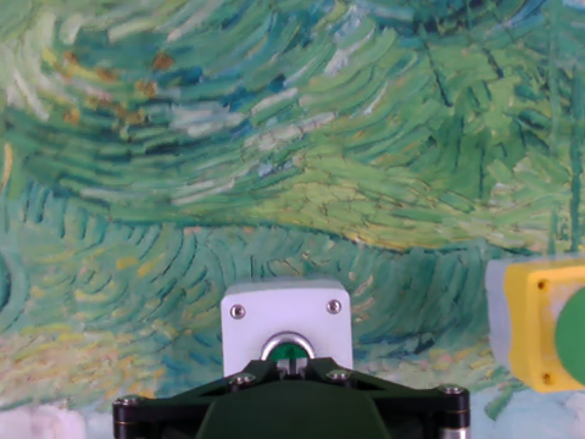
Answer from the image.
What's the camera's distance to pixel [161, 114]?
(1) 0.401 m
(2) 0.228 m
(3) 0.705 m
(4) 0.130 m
1
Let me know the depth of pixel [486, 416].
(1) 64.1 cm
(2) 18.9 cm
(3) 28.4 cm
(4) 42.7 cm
4
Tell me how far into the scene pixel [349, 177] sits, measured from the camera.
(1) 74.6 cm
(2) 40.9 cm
2
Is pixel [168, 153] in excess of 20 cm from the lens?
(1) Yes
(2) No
1
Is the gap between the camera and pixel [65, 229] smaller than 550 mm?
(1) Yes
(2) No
1
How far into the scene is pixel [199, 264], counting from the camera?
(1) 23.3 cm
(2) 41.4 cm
2
